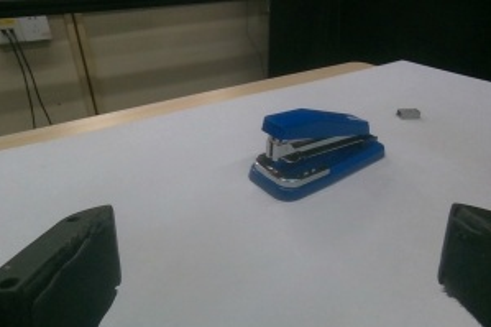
1. Seen from the reverse side of a transparent slide of this photo, which side of the stapler is the staples on: left or right?
left
2. If the stapler and the staples were packed in a box in reverse order from how the photo shows them, which side would the staples be on, left or right?
left
